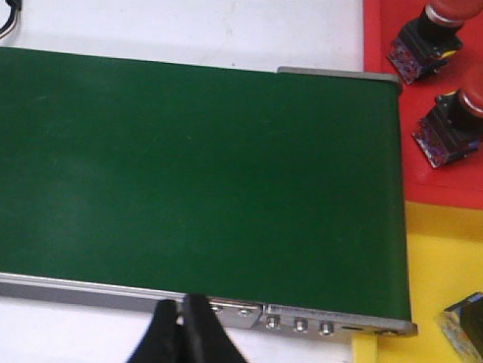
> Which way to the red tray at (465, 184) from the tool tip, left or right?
right
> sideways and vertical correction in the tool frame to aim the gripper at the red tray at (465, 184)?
right by 202 millimetres, down by 41 millimetres
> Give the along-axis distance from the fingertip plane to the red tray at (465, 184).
239 millimetres
